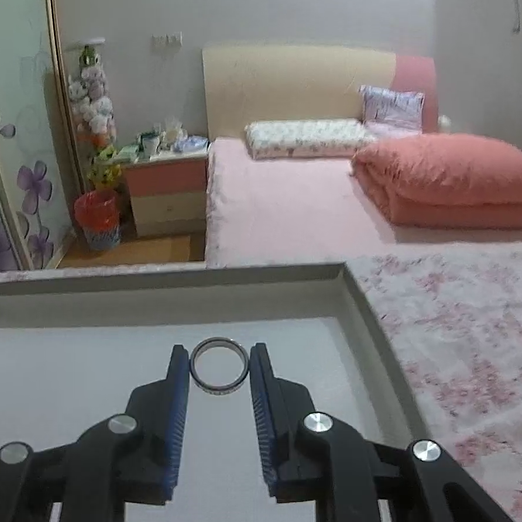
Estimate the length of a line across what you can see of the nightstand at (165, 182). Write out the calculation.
Actual size ≈ 47.2 cm
Opposite edges: (164, 151), (169, 234)
Size in pixels = √((169 - 164)² + (234 - 151)²) = 83 px
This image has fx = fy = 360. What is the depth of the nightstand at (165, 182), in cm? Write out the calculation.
Distance = focal length × actual size / size in pixels = 360 × 47.2 / 83 = 204.7 cm
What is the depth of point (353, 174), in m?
1.471
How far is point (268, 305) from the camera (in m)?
0.279
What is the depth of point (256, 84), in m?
1.877
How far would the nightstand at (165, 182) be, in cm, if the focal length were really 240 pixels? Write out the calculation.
Distance = focal length × actual size / size in pixels = 240 × 47.2 / 83 = 136.5 cm
